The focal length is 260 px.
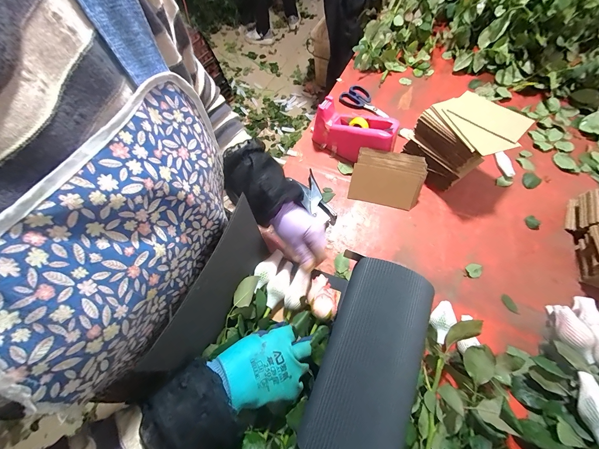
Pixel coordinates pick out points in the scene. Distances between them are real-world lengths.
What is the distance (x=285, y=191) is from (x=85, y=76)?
258mm

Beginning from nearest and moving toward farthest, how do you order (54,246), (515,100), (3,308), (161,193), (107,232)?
1. (3,308)
2. (54,246)
3. (107,232)
4. (161,193)
5. (515,100)

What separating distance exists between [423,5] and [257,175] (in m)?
0.823

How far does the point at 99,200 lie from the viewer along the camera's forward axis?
0.170 metres

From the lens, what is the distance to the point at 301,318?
364mm

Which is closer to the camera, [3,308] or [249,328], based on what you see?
[3,308]

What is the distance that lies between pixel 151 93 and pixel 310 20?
255.9cm

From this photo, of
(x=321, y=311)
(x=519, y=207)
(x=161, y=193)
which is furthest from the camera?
(x=519, y=207)

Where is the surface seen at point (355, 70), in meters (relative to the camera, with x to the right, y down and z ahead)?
(0.169, -0.468, 0.775)

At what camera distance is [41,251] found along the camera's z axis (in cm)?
15.1

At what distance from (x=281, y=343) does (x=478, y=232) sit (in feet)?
1.509

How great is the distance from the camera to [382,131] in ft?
1.742

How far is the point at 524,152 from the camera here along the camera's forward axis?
606 mm

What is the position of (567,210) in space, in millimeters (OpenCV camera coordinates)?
(560, -30, 532)

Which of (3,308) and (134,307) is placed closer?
(3,308)

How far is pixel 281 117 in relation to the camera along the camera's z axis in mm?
1725

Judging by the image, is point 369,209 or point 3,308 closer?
point 3,308

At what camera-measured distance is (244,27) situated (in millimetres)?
2096

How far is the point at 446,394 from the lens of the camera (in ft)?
1.169

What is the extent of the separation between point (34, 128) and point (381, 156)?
52.2cm

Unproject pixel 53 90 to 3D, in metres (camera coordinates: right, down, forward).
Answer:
(-0.147, -0.080, 0.153)

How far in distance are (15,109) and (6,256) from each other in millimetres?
79

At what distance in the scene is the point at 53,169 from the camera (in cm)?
15.3
